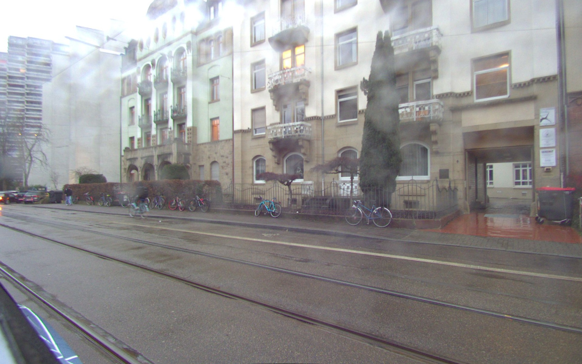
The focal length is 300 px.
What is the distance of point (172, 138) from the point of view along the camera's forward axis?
29.0m

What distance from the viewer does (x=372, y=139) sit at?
38.3 ft

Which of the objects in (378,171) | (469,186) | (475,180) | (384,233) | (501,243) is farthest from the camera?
(475,180)

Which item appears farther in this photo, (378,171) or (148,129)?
(148,129)

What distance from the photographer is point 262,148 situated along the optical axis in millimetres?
22680

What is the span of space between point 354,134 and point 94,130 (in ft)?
146

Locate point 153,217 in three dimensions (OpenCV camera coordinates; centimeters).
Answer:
(-698, 186, 1589)

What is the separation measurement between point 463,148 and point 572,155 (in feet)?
12.8

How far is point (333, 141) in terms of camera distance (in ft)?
62.6

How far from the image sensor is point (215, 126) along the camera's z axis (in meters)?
27.7

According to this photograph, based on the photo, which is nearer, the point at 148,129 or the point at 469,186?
the point at 469,186

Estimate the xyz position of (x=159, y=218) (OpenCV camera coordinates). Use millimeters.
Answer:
(-6450, 1880, 15411)

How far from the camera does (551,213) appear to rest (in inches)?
418

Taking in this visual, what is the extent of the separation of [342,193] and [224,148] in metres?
11.2

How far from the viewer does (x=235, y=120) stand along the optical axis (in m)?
24.1

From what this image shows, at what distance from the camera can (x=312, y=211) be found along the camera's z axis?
14.0m

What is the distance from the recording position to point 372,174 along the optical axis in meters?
11.7

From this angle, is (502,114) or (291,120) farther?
(291,120)

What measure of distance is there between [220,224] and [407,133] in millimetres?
10577

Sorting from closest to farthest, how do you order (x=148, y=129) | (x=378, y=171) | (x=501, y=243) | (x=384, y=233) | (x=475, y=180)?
(x=501, y=243) < (x=384, y=233) < (x=378, y=171) < (x=475, y=180) < (x=148, y=129)

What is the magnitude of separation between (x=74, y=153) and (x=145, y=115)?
26.3 m

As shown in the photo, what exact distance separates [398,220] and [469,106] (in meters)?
7.66

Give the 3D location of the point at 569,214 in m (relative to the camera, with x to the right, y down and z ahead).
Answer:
(9.67, 1.11, 10.35)
